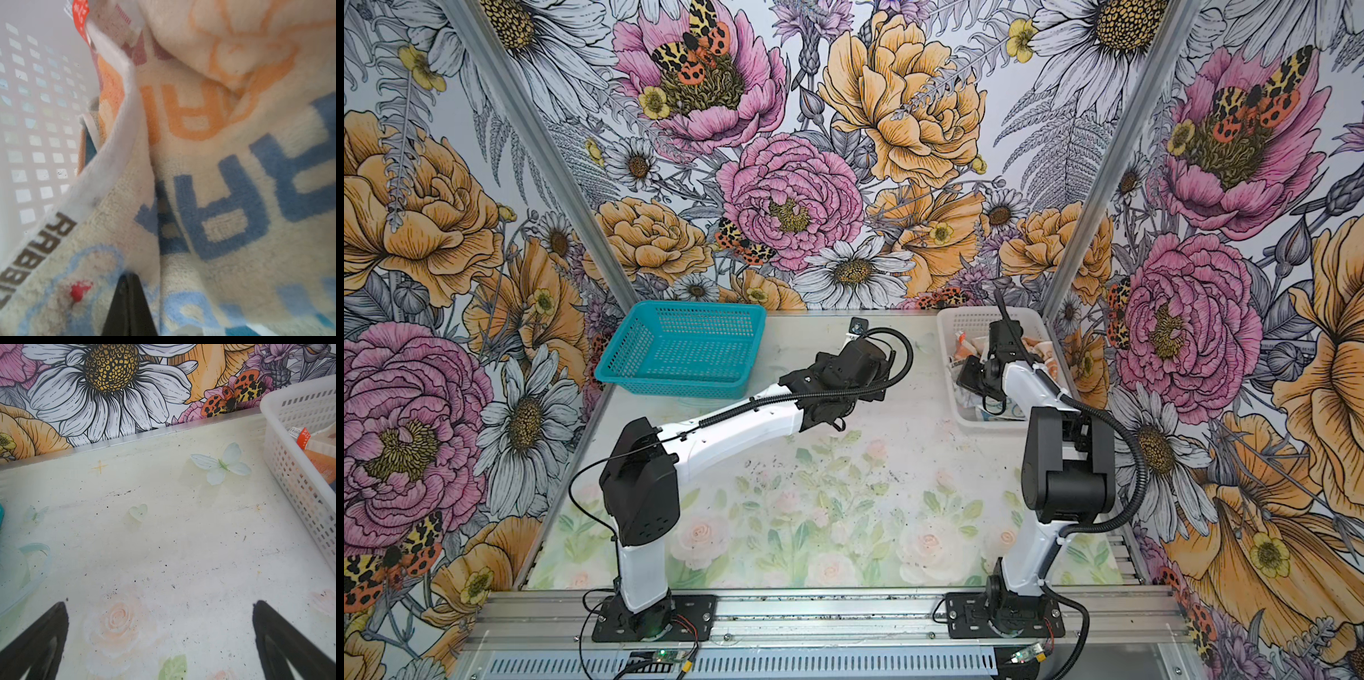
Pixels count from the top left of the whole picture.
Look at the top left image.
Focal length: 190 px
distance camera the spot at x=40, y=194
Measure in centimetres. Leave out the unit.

9.6

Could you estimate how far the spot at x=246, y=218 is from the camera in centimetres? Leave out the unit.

9.2

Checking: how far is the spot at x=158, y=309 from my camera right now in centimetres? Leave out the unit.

10.2

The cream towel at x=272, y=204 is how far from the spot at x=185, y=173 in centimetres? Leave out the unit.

3.9

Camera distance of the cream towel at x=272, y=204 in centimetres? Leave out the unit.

9.1

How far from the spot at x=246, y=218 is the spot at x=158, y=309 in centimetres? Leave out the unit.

6.6

